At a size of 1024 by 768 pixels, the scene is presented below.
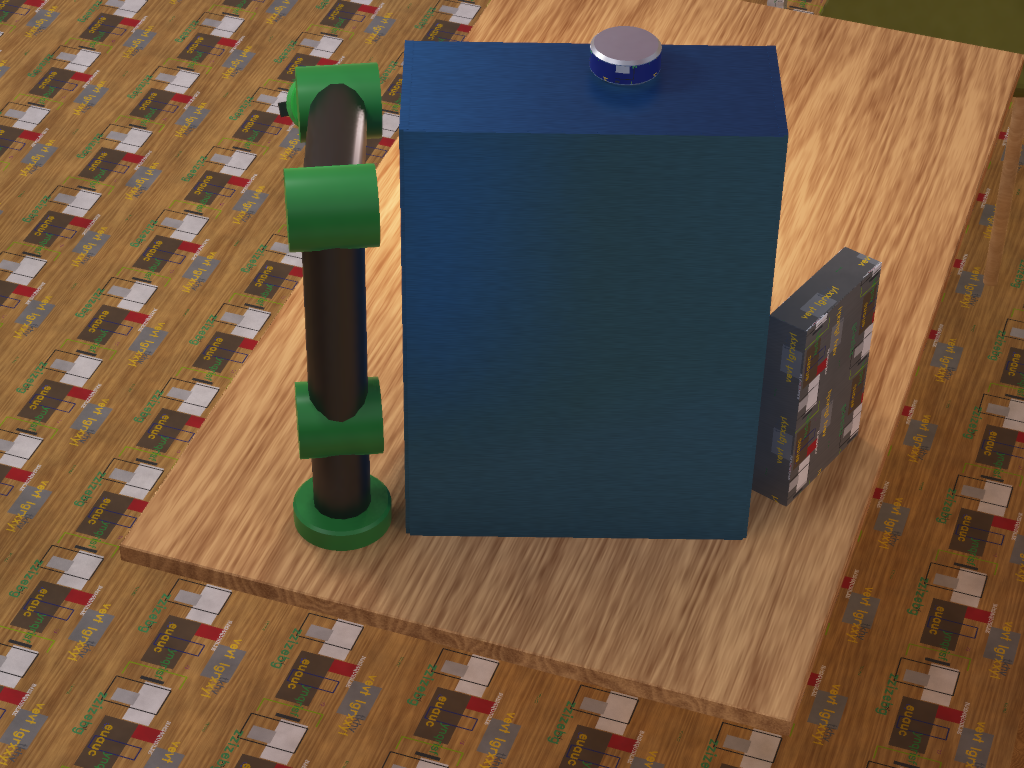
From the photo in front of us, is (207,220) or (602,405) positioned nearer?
(602,405)

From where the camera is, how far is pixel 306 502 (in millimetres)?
3263

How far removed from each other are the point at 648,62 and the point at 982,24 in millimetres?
1890

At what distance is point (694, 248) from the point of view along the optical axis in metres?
2.96

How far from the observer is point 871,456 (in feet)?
11.16

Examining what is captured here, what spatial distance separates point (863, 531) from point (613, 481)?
115.4 centimetres

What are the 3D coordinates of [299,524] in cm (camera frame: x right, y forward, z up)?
(-27.8, 324.9, -18.4)

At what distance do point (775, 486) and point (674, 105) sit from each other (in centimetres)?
63.7

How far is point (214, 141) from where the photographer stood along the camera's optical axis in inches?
201.54

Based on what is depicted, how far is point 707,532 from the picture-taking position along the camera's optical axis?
3.26 metres

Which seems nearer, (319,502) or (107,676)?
(319,502)

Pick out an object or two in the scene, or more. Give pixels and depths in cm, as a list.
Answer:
- can (625, 55): 292.3 cm

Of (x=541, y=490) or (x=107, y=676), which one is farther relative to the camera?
(x=107, y=676)

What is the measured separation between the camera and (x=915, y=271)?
372.4 cm

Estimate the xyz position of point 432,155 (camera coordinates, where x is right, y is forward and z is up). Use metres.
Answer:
(-0.092, 2.878, 0.265)

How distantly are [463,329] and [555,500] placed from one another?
0.31 m

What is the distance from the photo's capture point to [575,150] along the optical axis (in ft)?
9.43

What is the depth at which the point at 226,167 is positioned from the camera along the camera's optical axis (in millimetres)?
5049
